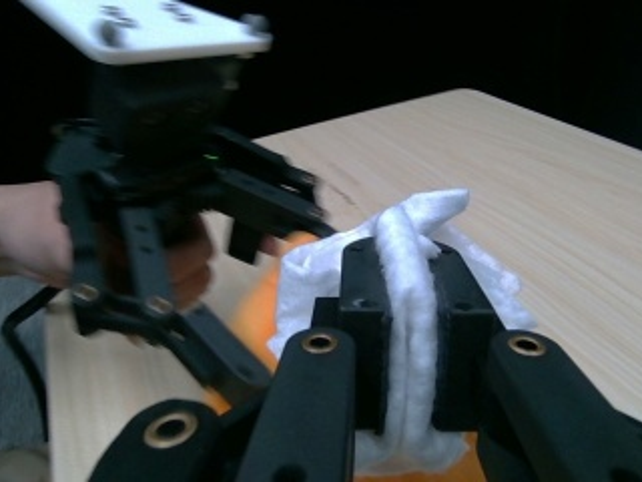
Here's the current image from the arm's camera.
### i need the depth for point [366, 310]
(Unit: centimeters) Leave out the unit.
7.3

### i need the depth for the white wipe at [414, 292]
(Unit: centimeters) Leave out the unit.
8.0

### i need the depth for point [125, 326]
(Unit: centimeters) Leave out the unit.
14.5

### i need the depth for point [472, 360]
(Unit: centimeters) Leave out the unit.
7.4

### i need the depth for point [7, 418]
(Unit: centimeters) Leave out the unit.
105.4

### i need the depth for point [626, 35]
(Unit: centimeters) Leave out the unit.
131.5

